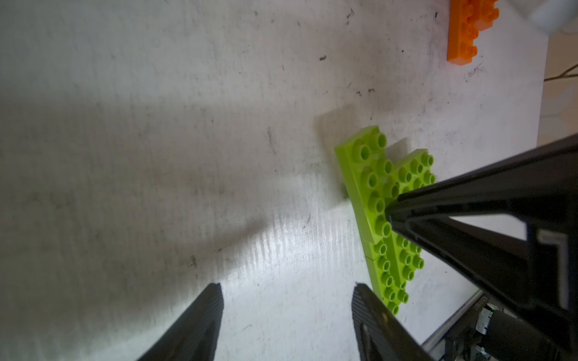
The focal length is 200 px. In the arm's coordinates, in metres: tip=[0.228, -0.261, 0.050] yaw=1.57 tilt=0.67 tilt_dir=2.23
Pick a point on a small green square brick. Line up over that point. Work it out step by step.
Small green square brick: at (376, 179)
Going straight down, the gripper lands at: (257, 262)
Gap right in the image ≈ 0.080 m
Gap up in the image ≈ 0.047 m
Image right, in the arm's axes = (cos(yaw), sin(yaw)) = (cos(1.57), sin(1.57)) = (0.001, 1.000)
Image up, in the arm's axes = (-sin(yaw), cos(yaw)) = (-1.000, 0.001)
Move = gap right × image right + gap up × image up = 0.080 × (0.001, 1.000) + 0.047 × (-1.000, 0.001) = (-0.047, 0.080) m
Target = tip + move = (0.228, -0.261) + (-0.047, 0.080) = (0.181, -0.181) m
Distance to move = √((-0.047)² + 0.080²) = 0.093 m
Already lined up (within 0.02 m)? 0.093 ≥ 0.02, so no
